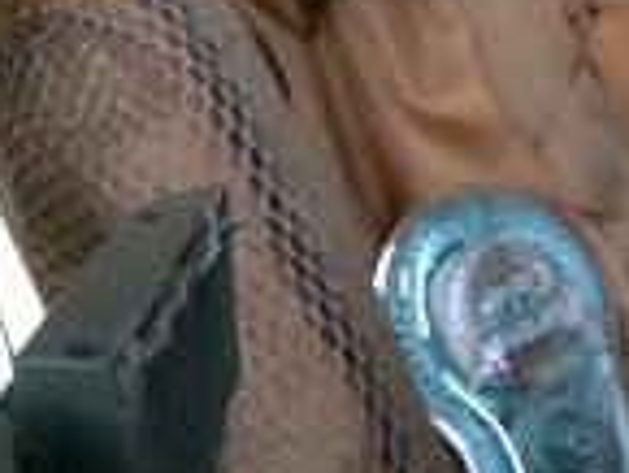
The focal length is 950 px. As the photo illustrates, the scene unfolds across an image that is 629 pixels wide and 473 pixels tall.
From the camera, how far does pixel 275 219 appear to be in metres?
0.156

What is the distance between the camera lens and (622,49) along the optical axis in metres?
0.119

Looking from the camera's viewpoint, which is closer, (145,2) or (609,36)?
(609,36)

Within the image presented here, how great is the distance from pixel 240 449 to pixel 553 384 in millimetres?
61

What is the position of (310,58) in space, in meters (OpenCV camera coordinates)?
(0.000, -0.039, 0.206)

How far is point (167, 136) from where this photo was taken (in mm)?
154

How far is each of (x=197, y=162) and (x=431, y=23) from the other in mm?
79

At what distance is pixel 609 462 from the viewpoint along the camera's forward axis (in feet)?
0.560

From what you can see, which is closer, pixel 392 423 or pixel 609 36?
pixel 609 36

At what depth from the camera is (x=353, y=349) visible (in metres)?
0.154

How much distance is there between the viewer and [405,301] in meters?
0.178

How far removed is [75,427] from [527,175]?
0.139m

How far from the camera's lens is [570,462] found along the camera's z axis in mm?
172

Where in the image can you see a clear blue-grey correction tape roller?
[535, 388]

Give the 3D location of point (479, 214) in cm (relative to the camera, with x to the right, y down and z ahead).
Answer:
(3.2, -0.4, 17.9)

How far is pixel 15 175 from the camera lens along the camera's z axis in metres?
0.155

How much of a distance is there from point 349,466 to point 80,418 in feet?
0.277
